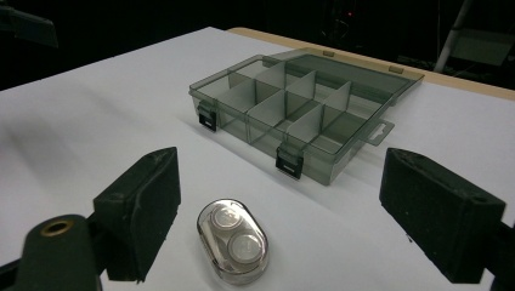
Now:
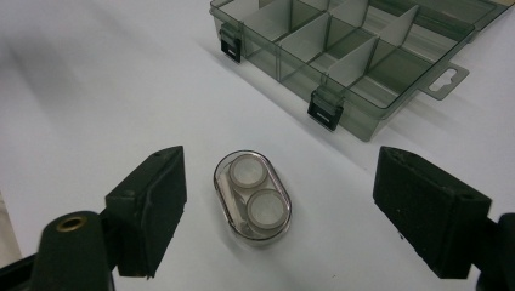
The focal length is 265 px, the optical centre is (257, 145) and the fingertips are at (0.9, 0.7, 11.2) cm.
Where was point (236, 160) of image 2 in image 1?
[216, 208]
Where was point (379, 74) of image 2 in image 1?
[330, 132]
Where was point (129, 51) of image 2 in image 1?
[119, 127]
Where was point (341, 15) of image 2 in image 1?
[295, 90]
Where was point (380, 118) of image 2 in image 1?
[333, 162]
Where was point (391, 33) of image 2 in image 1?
[334, 101]
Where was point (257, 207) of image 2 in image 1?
[237, 245]
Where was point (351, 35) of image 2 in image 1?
[306, 105]
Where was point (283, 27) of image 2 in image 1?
[250, 102]
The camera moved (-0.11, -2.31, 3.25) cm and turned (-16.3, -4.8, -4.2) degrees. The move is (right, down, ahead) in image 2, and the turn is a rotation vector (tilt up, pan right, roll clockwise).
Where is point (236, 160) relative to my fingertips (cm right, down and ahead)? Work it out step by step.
Same point in image 1: (216, 208)
Lens distortion: small
Corrected for the turn = (216, 208) rotated by (16.3, 4.8, 4.2) degrees = (238, 129)
Parallax in y = 129 - 160 = -31 px
Pixels from centre = 129 - 145 = -16 px
Depth = (focal length * move down - pixels from centre * move ahead) / parallax = (265 * (-2.31) - (-16) * 3.25) / (-31) = (-612.15 - (-52)) / (-31) = -560.15 / (-31) = 18.1 cm
Right of the camera = (x - centre x) * depth / focal length = (236 - 257) * 18.1 / 265 = -1.4 cm
Down from the camera = (y - centre y) * depth / focal length = (160 - 145) * 18.1 / 265 = 1.0 cm
Offset = (right, down, depth) - fingertips = (-1.4, 1.0, 18.1) - (0.9, 0.7, 11.2) = (-2.3, 0.3, 6.9) cm
Would the fingertips close on that exact spot? no
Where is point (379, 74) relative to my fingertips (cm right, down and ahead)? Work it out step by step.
Same point in image 1: (330, 132)
Lens distortion: small
Corrected for the turn = (330, 132) rotated by (16.3, 4.8, 4.2) degrees = (363, 59)
Parallax in x = 363 - 379 = -16 px
Pixels from centre = 363 - 257 = 106 px
Depth = (focal length * move right - pixels from centre * move ahead) / parallax = (265 * (-0.11) - 106 * 3.25) / (-16) = (-29.15 - 344.5) / (-16) = -373.65 / (-16) = 23.4 cm
Right of the camera: about 10.9 cm
Down from the camera: about -6.3 cm
Offset = (right, down, depth) - fingertips = (10.9, -6.3, 23.4) - (0.9, 0.7, 11.2) = (10.0, -7.0, 12.2) cm
Would the fingertips close on that exact spot? no
